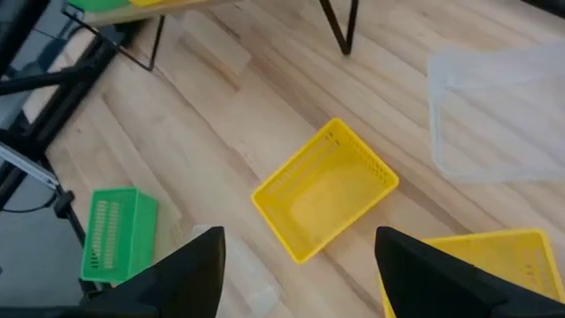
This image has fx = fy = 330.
Aligning the claw with the yellow basket at (513, 263) in the gripper's frame takes 24.0 centimeters to the right and 14.0 centimeters down.
The camera depth at the yellow basket at (513, 263) is 33.5 centimeters.
